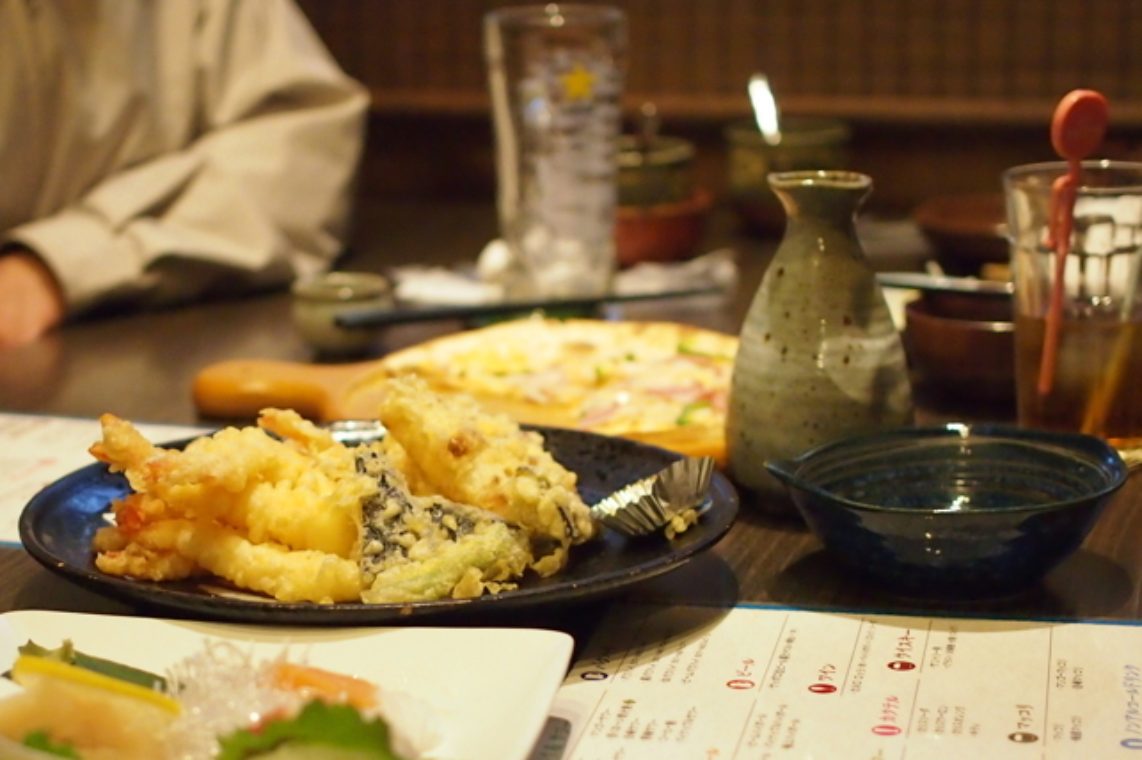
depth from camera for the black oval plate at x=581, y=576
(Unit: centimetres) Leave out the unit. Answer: 84.3
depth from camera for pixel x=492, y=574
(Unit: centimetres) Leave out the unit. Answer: 82.7
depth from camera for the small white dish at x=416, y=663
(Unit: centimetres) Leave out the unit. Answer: 76.4
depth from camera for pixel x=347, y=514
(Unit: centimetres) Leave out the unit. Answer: 82.4
